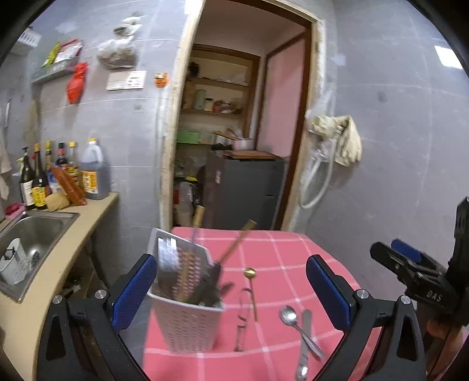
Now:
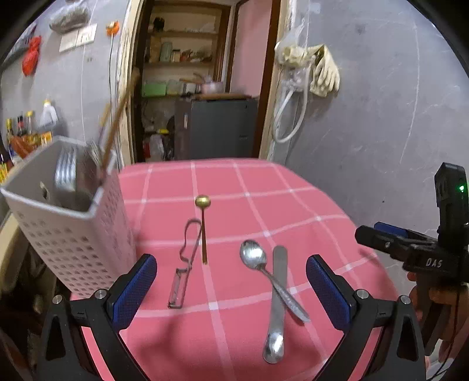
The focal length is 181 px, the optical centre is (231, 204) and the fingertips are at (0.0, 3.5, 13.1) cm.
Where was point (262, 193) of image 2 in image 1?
[294, 266]
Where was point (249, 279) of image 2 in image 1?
[286, 331]
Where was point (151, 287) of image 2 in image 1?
[219, 337]
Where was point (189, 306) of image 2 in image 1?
[248, 349]
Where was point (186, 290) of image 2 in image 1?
[245, 339]
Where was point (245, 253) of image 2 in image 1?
[284, 316]
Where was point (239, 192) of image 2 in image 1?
[277, 265]
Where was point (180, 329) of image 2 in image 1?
[243, 364]
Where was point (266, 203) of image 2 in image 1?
[297, 275]
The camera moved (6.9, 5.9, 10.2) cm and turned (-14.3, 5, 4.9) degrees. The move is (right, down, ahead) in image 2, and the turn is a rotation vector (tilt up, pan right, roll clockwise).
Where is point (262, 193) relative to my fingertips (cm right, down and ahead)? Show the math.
Same point in image 1: (294, 266)
Lens distortion: too large to triangulate
Depth ≈ 37.0 cm
Right of the camera ≈ 6.3 cm
Down from the camera ≈ -2.1 cm
From the fingertips = (right, down, depth) − fingertips = (6.3, -2.1, 37.0) − (0.0, 3.5, 13.1) = (6.3, -5.6, 23.9) cm
Between the fingers? no
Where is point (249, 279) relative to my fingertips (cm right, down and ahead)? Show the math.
Same point in image 1: (286, 331)
Lens distortion: too large to triangulate
Depth ≈ 20.9 cm
Right of the camera ≈ 2.2 cm
Down from the camera ≈ 9.3 cm
From the fingertips = (right, down, depth) − fingertips = (2.2, 9.3, 20.9) − (0.0, 3.5, 13.1) = (2.2, 5.8, 7.8) cm
Between the fingers? no
